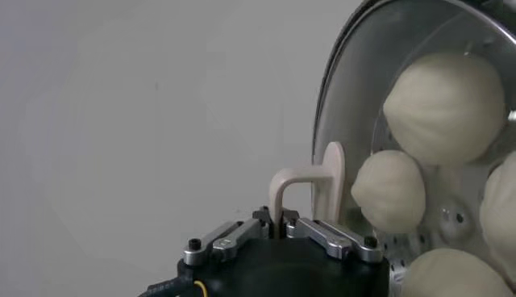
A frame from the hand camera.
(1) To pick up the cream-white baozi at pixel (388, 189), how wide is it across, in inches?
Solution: Roughly 2.5 in
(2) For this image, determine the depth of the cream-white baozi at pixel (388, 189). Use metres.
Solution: Roughly 0.228 m
